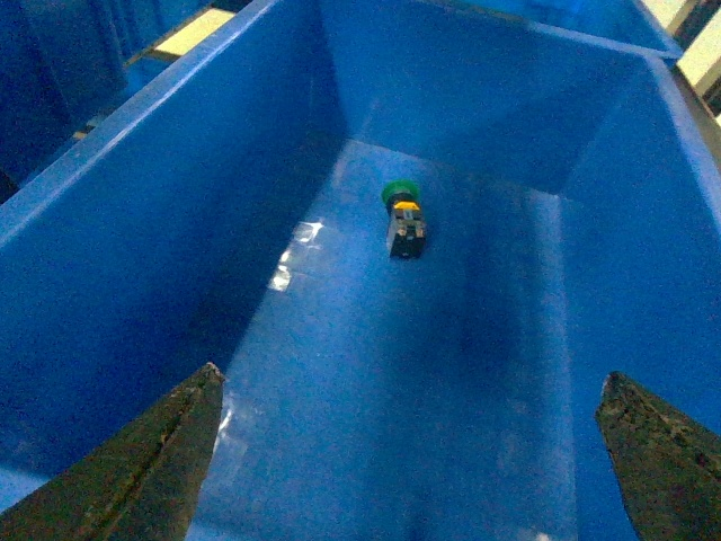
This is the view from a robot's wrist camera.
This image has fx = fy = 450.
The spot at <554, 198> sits 54.3 cm from the camera.
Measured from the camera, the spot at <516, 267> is 46.1 cm away.
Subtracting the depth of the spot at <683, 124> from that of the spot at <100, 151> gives -11.8 cm.
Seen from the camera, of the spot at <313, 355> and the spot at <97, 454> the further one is the spot at <313, 355>.
